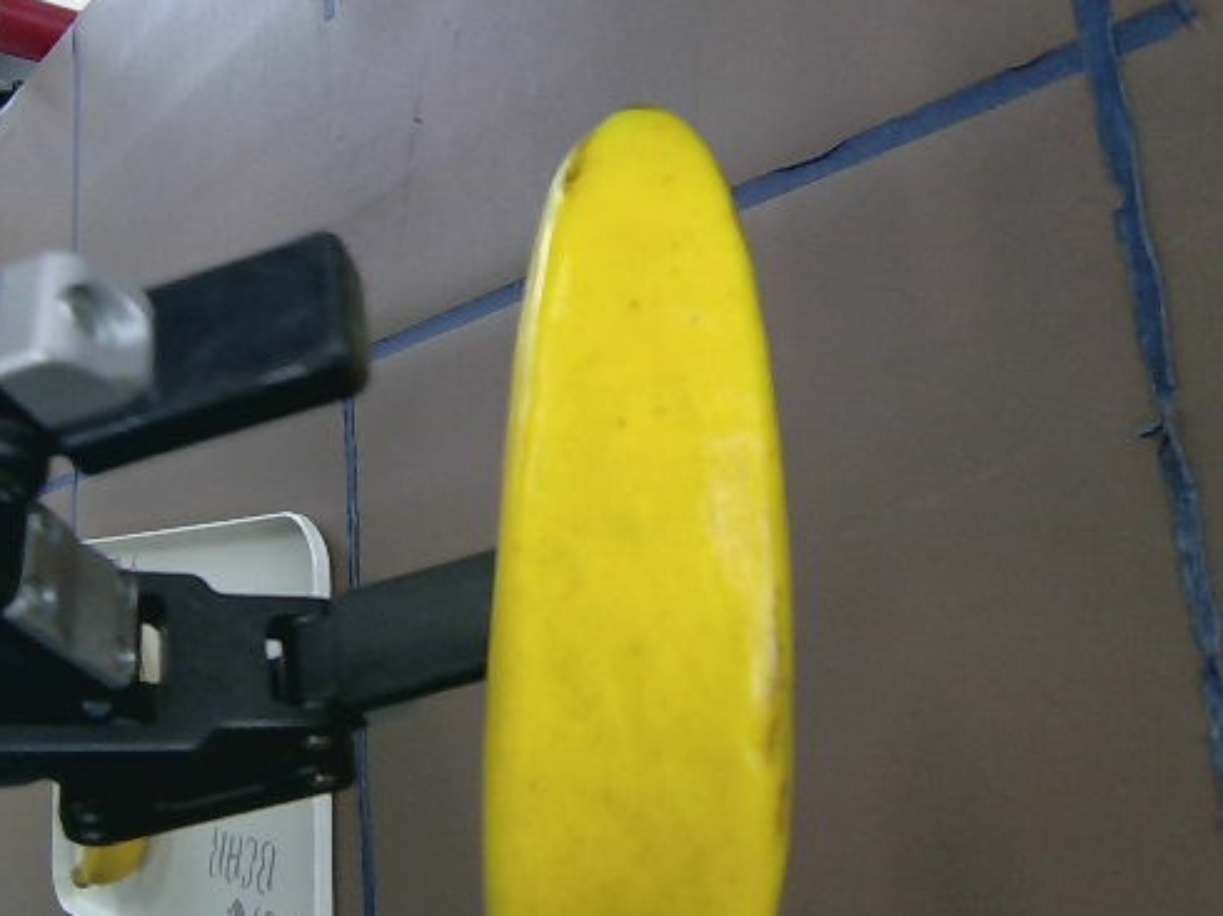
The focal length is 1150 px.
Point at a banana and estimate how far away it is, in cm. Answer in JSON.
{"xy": [645, 562], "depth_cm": 12.4}
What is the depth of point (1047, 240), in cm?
33.8
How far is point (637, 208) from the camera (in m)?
0.142
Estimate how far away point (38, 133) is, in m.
1.053
